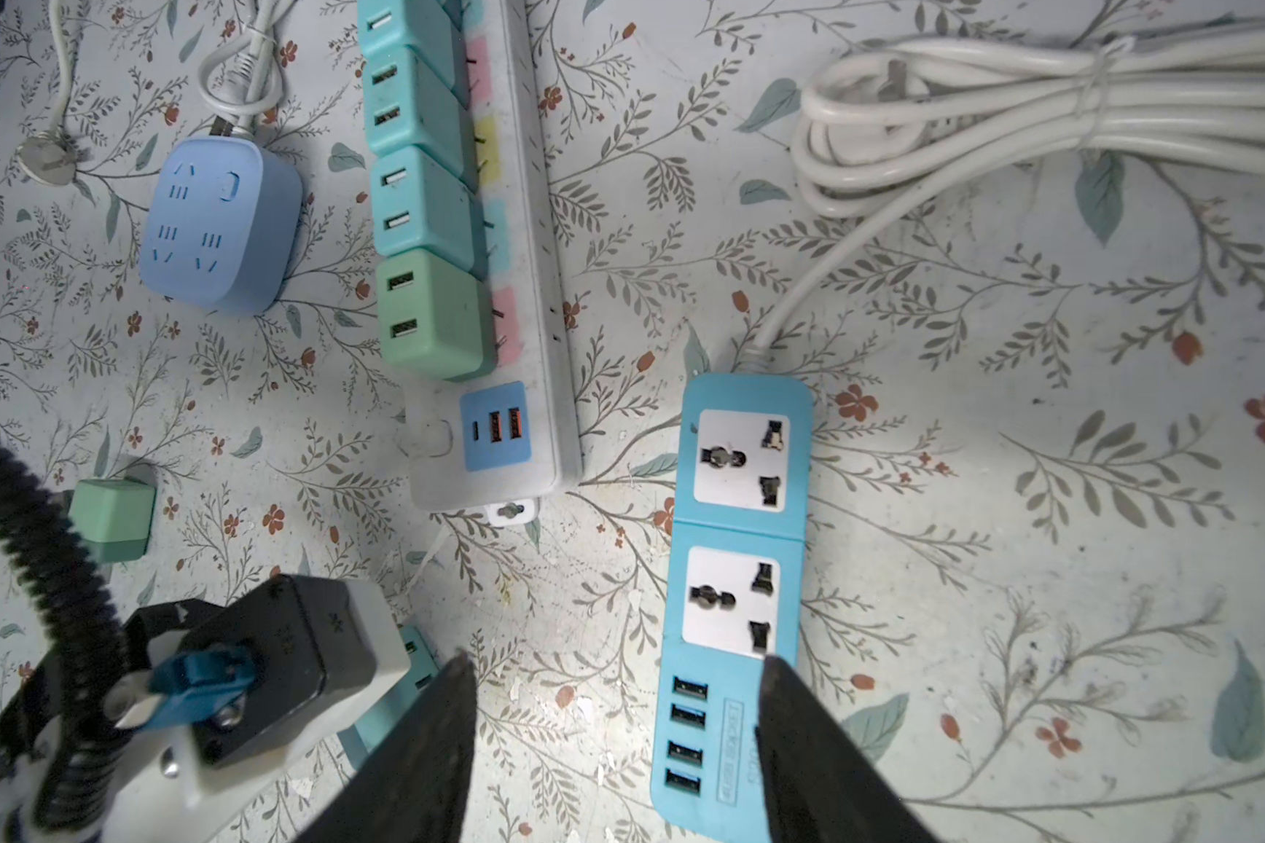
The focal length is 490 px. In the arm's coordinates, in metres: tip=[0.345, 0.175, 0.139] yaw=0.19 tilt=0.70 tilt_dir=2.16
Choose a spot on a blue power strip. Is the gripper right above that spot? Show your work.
Blue power strip: at (738, 583)
Going straight down, the gripper lands at: (693, 586)
Error right in the picture ≈ 0.017 m
Error up in the picture ≈ 0.002 m
Picture right, in the arm's axes = (cos(yaw), sin(yaw)) = (cos(0.19), sin(0.19)) = (0.982, 0.189)
Picture up, in the arm's axes = (-sin(yaw), cos(yaw)) = (-0.189, 0.982)
Move = error right × picture right + error up × picture up = 0.017 × (0.982, 0.189) + 0.002 × (-0.189, 0.982) = (0.016, 0.005) m
New position = tip + move = (0.345, 0.175) + (0.016, 0.005) = (0.361, 0.180) m
Length of the move = √(0.016² + 0.005²) = 0.017 m
Lined up (within 0.02 m)? 0.017 < 0.02, so yes
